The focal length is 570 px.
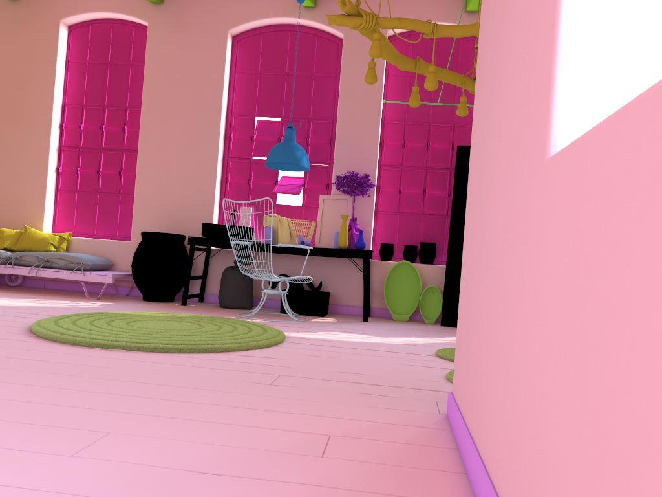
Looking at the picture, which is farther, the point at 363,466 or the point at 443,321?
the point at 443,321

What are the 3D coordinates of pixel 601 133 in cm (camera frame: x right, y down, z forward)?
(42, -19, 89)

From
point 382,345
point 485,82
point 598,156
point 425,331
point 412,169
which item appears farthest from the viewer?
point 412,169

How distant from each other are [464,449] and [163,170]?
6.35 metres

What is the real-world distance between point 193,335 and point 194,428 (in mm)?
2042

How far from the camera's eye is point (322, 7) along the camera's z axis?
728 cm

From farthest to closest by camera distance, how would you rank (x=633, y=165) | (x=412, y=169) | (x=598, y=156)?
(x=412, y=169)
(x=598, y=156)
(x=633, y=165)

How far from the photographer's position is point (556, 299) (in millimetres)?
1069

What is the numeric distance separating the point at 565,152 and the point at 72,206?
7.85 m

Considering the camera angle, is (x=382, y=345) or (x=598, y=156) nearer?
(x=598, y=156)

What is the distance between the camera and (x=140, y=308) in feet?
20.1

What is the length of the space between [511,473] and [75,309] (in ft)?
17.0

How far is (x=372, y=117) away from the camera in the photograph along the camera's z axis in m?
7.19

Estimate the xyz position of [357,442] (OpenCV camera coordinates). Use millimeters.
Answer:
(100, 696, 2135)

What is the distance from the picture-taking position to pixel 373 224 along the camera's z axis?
289 inches

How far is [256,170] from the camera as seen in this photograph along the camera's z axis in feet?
24.8

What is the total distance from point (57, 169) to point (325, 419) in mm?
6857

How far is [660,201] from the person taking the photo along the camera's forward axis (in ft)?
2.21

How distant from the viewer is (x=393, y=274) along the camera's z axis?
702cm

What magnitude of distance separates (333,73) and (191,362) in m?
5.12

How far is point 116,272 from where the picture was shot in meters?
7.06

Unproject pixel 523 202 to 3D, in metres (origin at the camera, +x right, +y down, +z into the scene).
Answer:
(0.47, -0.13, 1.41)

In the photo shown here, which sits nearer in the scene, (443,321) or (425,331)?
(425,331)
